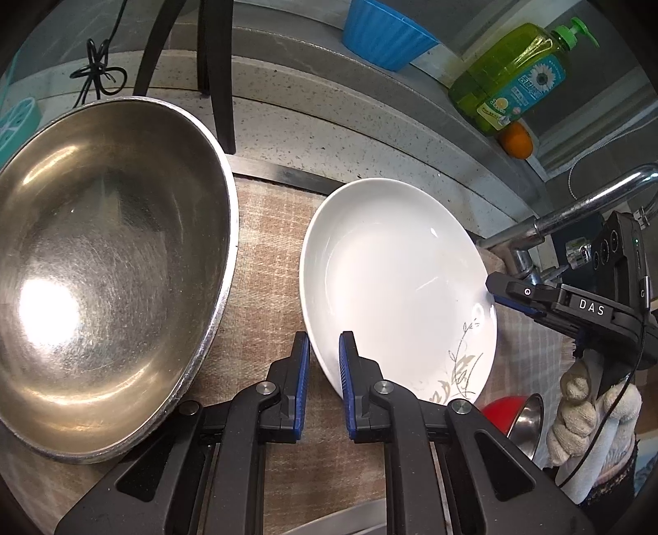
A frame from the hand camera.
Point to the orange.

(515, 139)

